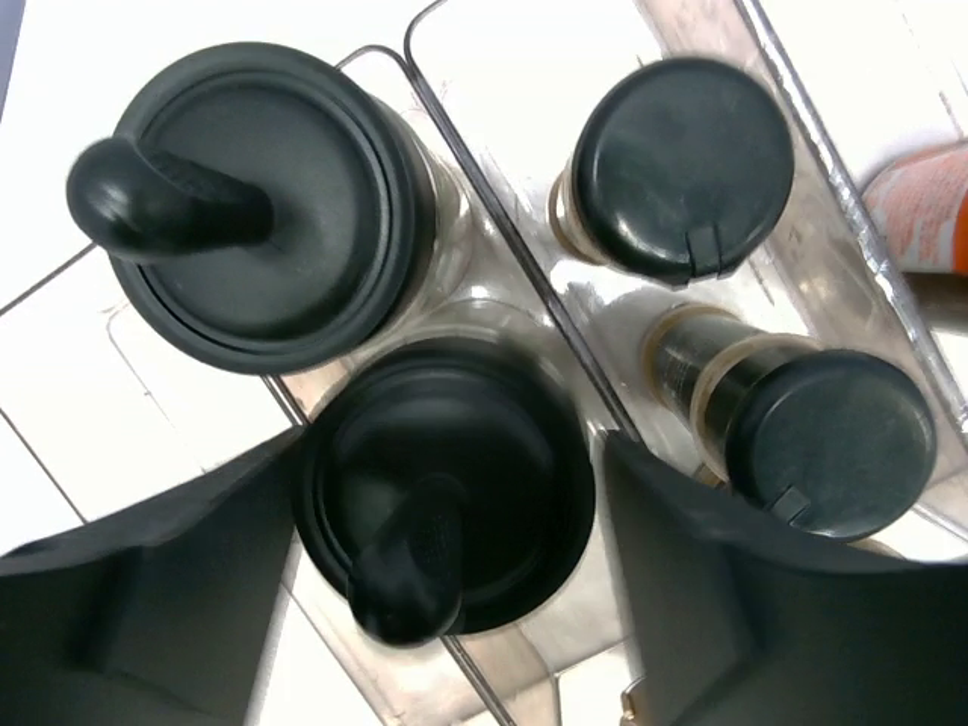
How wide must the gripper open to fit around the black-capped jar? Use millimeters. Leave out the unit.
61
